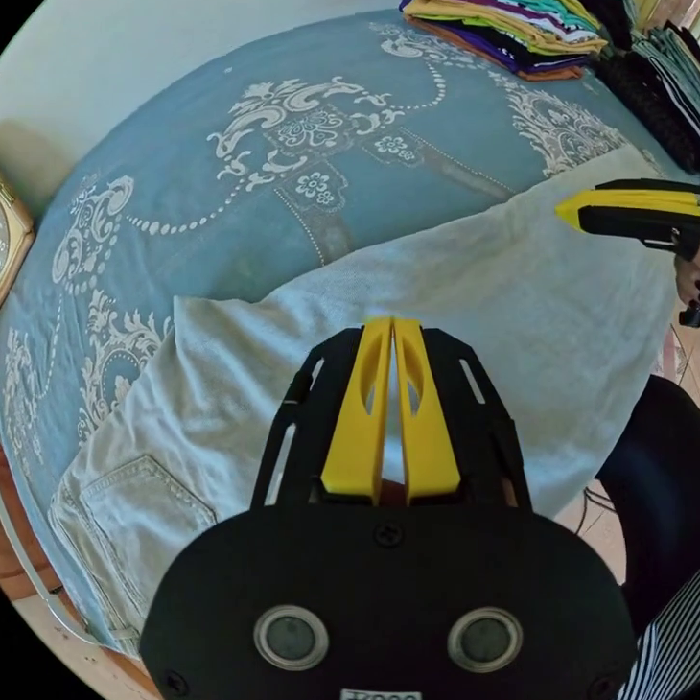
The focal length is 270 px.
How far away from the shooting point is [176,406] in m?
0.264

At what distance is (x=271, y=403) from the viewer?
267 millimetres

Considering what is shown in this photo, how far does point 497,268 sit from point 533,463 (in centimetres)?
20.6

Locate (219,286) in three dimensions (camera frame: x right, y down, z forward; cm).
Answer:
(-17.1, -7.9, 32.5)

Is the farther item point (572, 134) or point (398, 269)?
point (572, 134)

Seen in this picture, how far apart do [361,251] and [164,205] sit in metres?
0.373

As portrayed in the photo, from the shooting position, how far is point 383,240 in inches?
12.23

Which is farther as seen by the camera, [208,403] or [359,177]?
[359,177]

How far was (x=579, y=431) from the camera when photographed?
21.2cm

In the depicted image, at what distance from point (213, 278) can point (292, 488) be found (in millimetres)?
336

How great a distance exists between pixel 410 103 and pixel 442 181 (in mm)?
213

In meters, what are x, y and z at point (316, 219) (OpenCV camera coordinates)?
(-0.046, -0.167, 0.325)

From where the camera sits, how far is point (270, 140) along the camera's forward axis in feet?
1.180

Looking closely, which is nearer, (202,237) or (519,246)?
(519,246)

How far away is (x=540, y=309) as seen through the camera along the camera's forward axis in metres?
0.232

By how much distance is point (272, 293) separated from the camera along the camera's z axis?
288 mm

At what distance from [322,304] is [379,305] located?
0.057m

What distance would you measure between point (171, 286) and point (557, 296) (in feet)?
1.606

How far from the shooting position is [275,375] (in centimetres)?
27.3

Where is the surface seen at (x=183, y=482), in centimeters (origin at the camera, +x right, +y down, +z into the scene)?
(-19.8, 15.5, 26.5)

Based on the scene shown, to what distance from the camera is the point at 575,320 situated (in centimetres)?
22.6
